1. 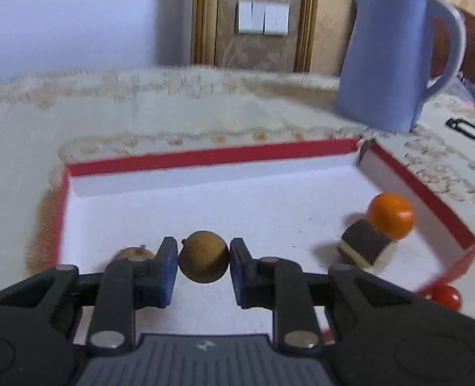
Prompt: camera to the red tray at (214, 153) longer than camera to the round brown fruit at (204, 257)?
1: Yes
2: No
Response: 1

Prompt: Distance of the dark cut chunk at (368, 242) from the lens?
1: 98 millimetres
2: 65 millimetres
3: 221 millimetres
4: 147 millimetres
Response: 3

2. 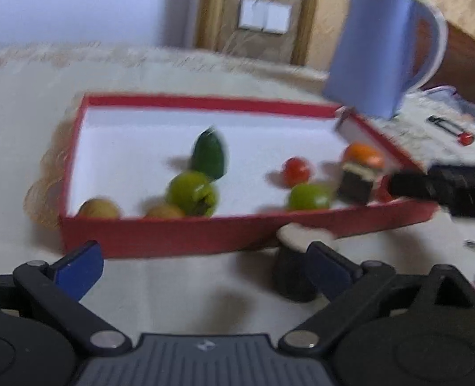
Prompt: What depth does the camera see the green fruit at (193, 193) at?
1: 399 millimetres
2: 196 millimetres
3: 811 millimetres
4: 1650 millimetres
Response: 2

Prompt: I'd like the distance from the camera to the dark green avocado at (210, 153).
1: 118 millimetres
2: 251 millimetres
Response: 2

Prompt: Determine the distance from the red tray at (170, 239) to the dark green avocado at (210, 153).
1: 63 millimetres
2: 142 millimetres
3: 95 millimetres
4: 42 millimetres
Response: 3

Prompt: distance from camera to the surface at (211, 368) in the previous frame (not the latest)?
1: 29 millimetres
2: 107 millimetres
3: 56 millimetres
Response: 3

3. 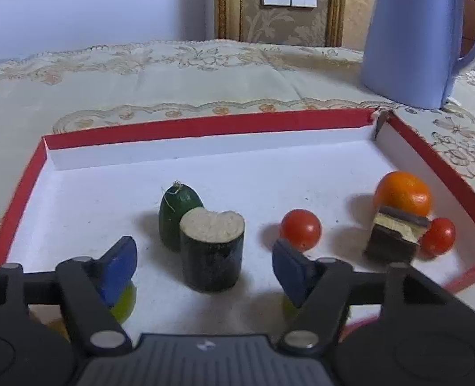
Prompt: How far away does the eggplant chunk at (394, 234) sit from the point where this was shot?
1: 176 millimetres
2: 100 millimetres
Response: 1

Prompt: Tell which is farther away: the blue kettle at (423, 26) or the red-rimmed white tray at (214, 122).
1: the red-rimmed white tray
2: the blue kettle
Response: 2

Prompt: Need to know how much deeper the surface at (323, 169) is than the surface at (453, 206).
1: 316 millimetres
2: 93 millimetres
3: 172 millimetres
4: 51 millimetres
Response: 4

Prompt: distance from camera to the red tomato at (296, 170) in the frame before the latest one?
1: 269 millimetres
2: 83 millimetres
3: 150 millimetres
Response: 1

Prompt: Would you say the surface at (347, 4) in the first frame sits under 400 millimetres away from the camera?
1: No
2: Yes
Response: 1

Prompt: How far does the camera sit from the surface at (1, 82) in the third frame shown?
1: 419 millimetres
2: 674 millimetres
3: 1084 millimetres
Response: 1

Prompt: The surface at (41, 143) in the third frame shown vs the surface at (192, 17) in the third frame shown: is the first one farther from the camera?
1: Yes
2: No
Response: 2

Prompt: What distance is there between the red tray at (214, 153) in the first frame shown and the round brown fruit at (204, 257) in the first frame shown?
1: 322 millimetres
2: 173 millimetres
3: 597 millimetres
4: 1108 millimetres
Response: 2

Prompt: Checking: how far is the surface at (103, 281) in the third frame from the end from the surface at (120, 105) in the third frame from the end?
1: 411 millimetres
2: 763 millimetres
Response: 1

